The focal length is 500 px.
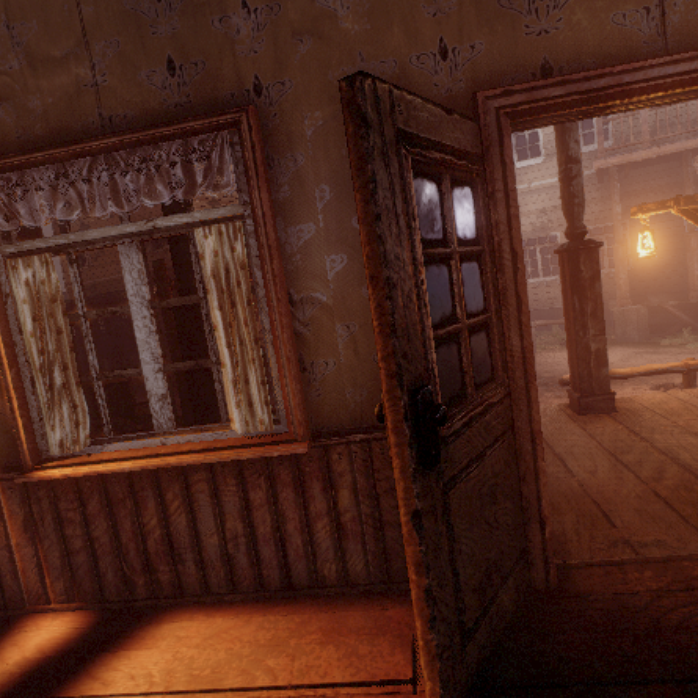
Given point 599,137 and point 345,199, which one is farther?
point 599,137

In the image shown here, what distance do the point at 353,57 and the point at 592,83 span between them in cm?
104

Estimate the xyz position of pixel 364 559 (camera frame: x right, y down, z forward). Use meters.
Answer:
(0.08, 1.09, 2.59)

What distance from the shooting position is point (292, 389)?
2467 mm

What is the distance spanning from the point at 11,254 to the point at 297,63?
175 centimetres

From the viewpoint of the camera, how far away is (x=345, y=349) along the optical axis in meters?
2.49

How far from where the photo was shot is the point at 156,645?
2.45 metres

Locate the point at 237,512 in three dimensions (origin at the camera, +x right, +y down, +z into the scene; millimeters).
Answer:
(-584, 859, 2648)

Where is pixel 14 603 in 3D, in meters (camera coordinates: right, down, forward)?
(-1.91, 1.46, 2.90)

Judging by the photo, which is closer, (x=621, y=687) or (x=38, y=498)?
(x=621, y=687)

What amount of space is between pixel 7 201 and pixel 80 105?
1.99 feet

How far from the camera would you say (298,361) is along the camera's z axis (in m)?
2.53

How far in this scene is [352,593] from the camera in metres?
2.62

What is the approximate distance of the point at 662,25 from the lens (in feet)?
6.97

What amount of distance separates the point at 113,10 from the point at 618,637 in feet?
11.8

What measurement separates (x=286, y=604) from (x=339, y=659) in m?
0.56

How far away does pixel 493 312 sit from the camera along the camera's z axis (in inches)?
89.1

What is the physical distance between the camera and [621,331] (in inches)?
533

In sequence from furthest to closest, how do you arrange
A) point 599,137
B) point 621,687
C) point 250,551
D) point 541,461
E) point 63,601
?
point 599,137 > point 63,601 > point 250,551 > point 541,461 > point 621,687

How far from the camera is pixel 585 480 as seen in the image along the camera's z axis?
3470mm

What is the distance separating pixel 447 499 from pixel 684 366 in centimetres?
647

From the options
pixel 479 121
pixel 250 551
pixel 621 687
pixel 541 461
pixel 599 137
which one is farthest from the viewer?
pixel 599 137

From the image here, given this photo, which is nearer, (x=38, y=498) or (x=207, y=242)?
(x=207, y=242)
